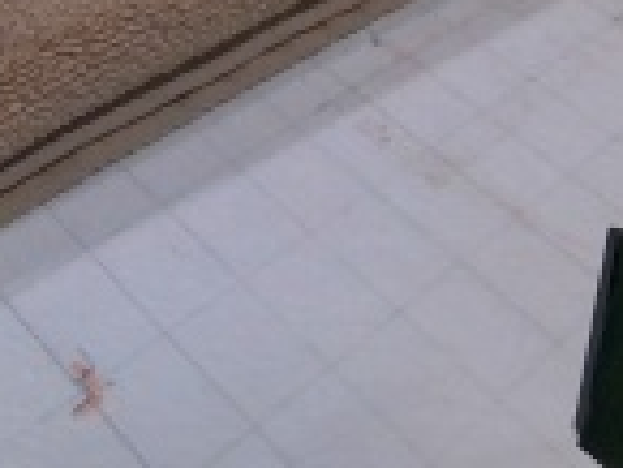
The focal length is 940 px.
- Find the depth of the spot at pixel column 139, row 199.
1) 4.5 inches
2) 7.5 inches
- 2)
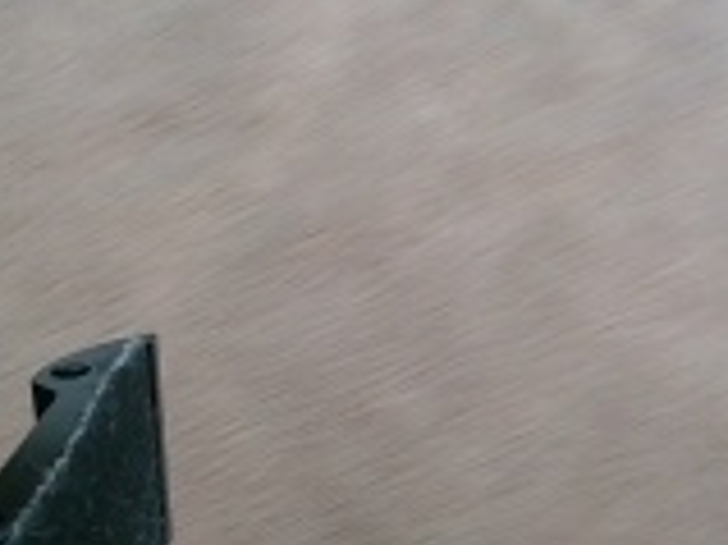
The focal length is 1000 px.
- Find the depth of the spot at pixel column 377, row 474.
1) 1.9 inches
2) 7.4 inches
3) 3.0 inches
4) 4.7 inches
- 2)
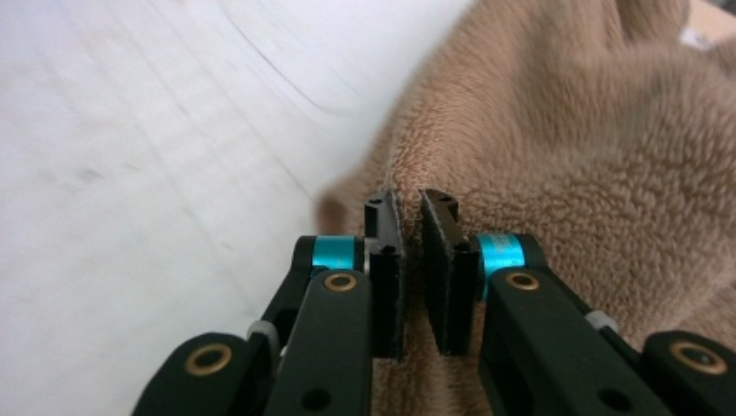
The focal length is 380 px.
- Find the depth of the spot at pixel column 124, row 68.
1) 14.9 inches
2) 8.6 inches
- 2)
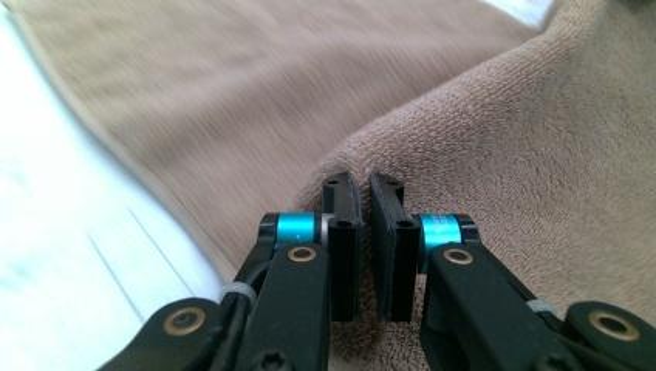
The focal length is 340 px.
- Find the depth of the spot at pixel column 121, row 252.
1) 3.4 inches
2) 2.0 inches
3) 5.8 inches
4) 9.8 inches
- 3)
